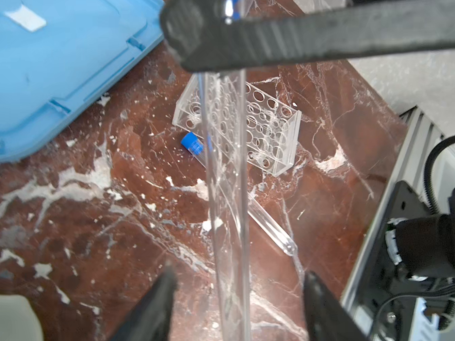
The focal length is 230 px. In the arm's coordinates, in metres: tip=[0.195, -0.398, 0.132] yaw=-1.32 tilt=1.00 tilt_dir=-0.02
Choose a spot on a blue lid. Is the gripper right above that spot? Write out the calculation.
Blue lid: at (33, 27)
Going straight down, the gripper lands at: (179, 285)
Gap right in the picture ~ -0.167 m
Gap up in the picture ~ 0.208 m
Picture right, in the arm's axes = (cos(yaw), sin(yaw)) = (cos(-1.32), sin(-1.32)) = (0.248, -0.969)
Picture up, in the arm's axes = (-sin(yaw), cos(yaw)) = (0.969, 0.248)
Move = gap right * picture right + gap up * picture up = -0.167 * (0.248, -0.969) + 0.208 * (0.969, 0.248) = (0.160, 0.213) m
Goal = tip + move = (0.195, -0.398) + (0.160, 0.213) = (0.355, -0.185) m
Distance to move = sqrt(0.160**2 + 0.213**2) = 0.266 m
Lined up (within 0.02 m)? 0.266 >= 0.02, so no
